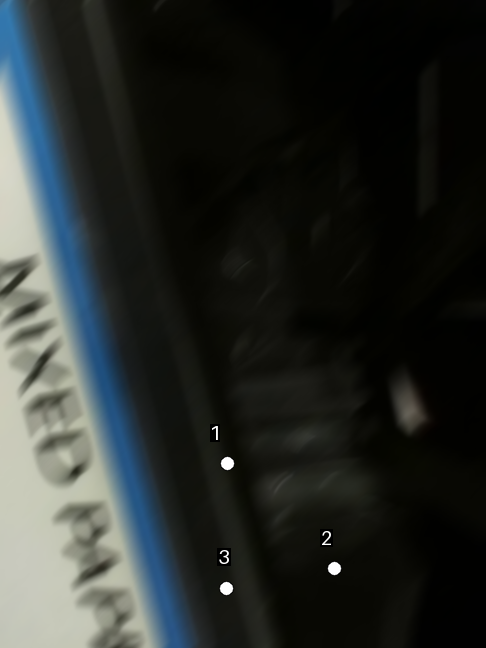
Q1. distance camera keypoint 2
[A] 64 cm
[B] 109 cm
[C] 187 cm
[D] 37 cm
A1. [D]

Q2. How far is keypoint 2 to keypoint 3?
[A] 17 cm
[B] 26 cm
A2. [B]

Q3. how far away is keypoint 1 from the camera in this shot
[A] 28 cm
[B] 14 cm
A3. [B]

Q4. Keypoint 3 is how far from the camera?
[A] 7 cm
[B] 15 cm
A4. [B]

